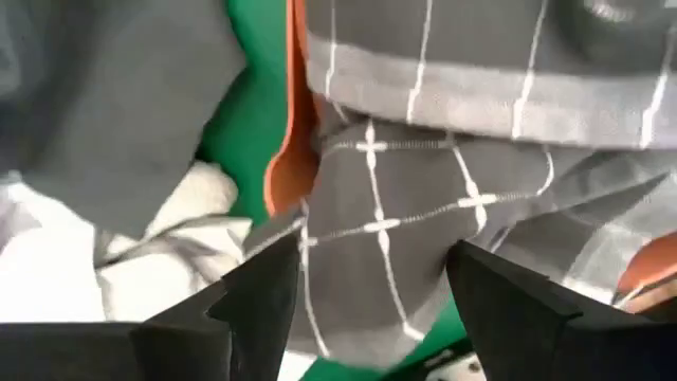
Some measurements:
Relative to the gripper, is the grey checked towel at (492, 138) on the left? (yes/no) no
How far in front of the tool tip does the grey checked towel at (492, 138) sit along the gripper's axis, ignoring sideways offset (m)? about 0.019m
